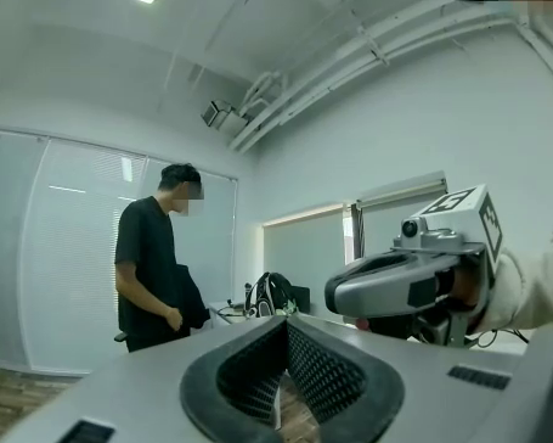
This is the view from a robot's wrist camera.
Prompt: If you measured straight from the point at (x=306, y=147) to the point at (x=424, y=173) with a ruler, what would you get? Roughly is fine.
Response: 1224 millimeters

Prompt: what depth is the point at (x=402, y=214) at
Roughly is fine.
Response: 1195 millimeters

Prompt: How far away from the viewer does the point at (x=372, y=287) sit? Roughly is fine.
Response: 108 millimeters

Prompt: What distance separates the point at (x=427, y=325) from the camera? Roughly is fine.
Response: 124 millimeters

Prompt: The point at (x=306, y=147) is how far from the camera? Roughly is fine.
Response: 1941 millimeters

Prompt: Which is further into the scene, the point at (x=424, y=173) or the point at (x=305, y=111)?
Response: The point at (x=305, y=111)

